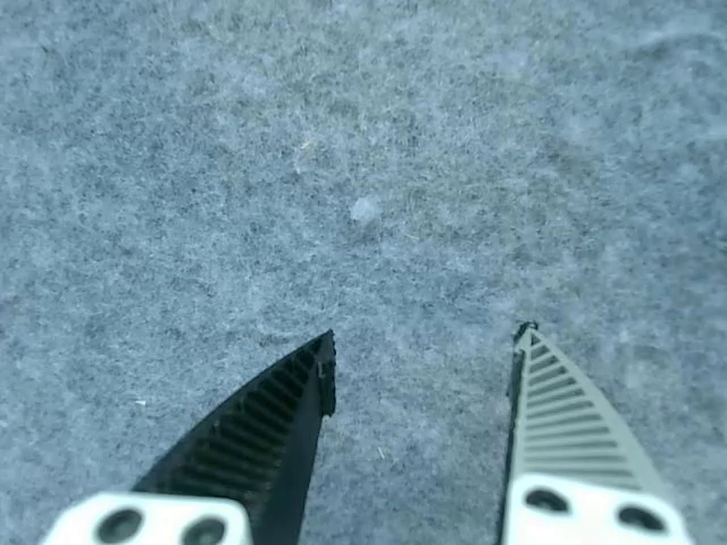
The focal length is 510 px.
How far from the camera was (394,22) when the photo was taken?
0.134 metres

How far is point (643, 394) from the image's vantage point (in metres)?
0.132

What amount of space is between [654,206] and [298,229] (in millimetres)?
92

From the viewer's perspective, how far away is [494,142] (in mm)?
132

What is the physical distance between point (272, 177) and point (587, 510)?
10.9 centimetres

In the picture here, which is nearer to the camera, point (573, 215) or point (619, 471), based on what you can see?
point (619, 471)

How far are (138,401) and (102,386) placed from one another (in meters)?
0.012

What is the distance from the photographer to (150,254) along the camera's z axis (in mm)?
149

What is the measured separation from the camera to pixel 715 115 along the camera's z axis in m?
0.124

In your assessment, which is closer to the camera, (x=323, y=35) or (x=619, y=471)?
(x=619, y=471)

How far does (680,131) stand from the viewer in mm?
126

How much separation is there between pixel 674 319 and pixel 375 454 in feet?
0.280

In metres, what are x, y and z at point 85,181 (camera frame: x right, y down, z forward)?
(-0.081, -0.027, 0.150)

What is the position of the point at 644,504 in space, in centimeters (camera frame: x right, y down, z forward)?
(3.7, 3.0, 6.8)

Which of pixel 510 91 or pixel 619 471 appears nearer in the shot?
pixel 619 471

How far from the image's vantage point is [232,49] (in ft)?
0.462

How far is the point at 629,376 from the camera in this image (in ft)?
0.433

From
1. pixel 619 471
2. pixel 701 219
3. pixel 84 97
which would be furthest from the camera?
pixel 84 97

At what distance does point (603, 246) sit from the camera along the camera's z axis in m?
0.131

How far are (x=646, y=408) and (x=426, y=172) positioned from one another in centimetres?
8.3

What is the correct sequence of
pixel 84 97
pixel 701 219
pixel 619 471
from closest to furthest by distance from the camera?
1. pixel 619 471
2. pixel 701 219
3. pixel 84 97

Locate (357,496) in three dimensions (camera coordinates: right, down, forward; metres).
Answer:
(-0.002, 0.063, 0.145)

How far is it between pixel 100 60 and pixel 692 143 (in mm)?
159
